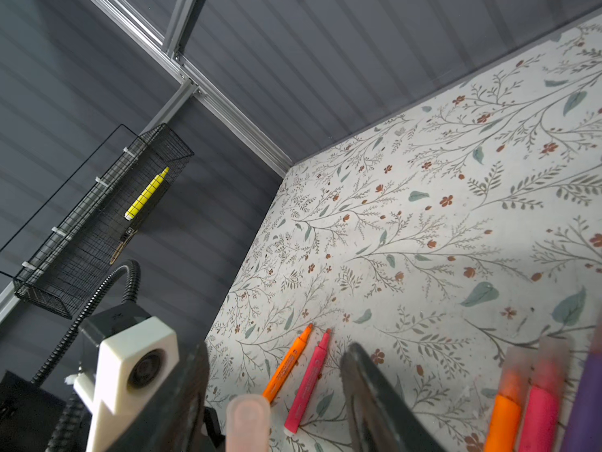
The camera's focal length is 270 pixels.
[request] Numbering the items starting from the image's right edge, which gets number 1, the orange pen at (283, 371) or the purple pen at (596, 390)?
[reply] the purple pen
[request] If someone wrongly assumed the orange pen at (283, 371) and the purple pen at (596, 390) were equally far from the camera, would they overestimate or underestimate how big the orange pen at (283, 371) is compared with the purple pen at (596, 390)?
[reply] underestimate
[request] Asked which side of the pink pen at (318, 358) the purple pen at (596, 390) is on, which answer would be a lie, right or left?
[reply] left
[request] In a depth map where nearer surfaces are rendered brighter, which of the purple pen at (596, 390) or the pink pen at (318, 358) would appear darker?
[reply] the pink pen
